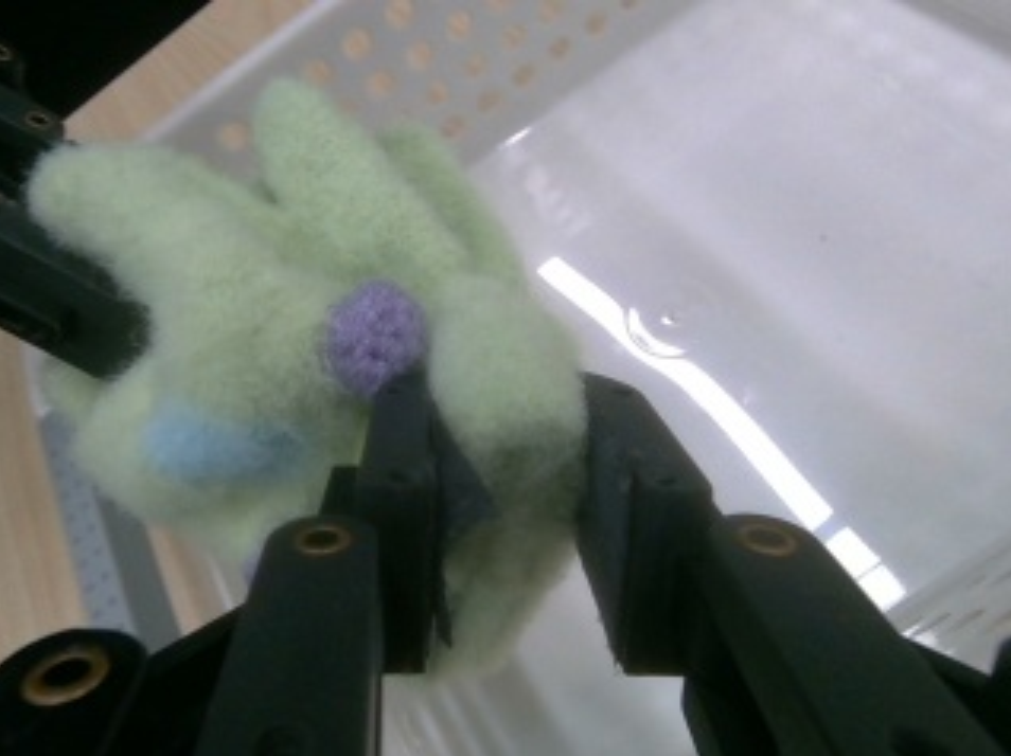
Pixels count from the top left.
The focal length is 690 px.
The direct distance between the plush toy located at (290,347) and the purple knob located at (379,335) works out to 1cm.
